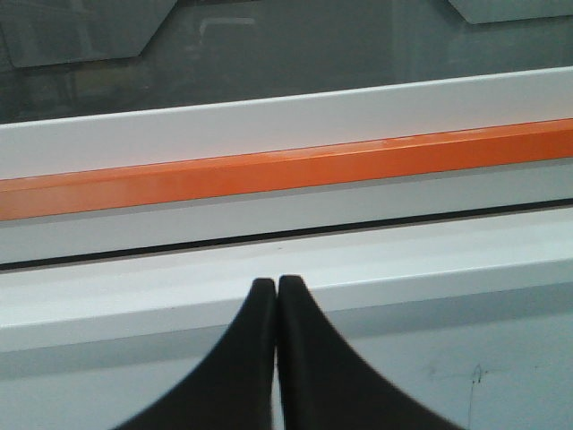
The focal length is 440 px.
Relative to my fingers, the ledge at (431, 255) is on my right.
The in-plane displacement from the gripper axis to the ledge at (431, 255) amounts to 11 centimetres right and 7 centimetres down.
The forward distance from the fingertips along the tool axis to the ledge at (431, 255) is 16 centimetres.
